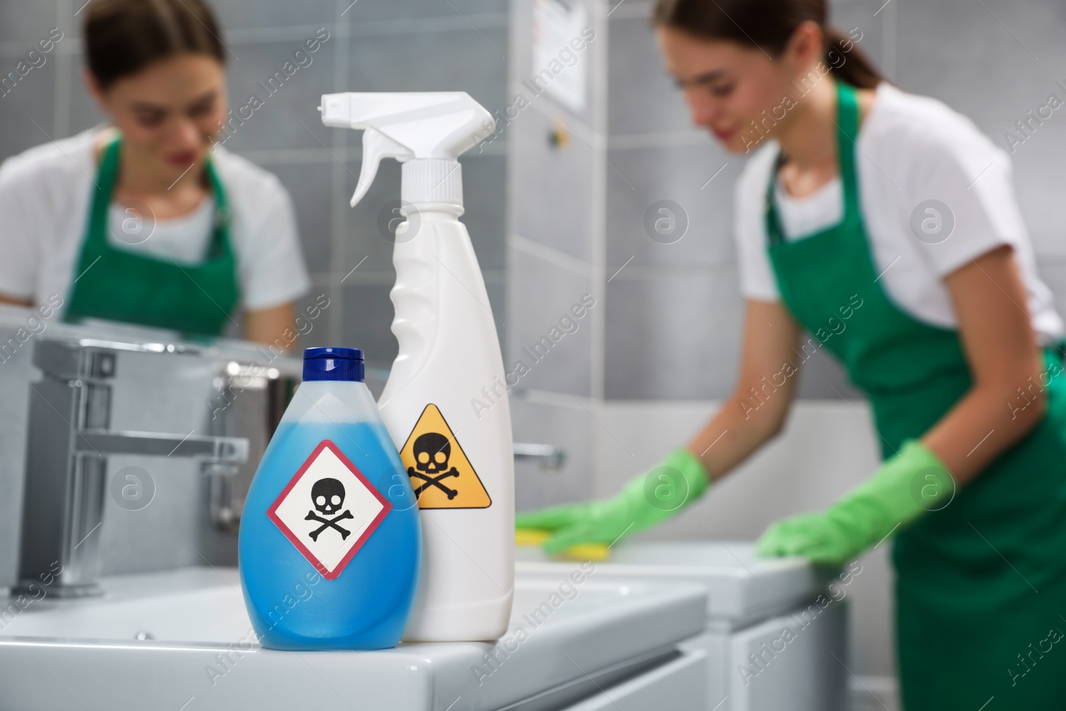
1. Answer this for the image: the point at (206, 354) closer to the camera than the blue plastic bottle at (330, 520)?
no
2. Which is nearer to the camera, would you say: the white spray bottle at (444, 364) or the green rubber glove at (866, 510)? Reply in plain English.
I'd say the white spray bottle.
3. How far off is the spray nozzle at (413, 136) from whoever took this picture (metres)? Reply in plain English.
0.87 meters, roughly.
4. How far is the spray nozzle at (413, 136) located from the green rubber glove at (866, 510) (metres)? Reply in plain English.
That's roughly 0.92 meters.
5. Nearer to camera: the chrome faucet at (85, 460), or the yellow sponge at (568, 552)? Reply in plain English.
It's the chrome faucet.
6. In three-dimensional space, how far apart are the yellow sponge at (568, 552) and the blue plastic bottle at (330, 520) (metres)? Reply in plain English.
0.86 meters or so.
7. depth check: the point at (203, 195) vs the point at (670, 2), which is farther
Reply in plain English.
The point at (670, 2) is the more distant one.
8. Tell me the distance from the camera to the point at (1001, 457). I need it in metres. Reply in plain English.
Maybe 1.77 meters.
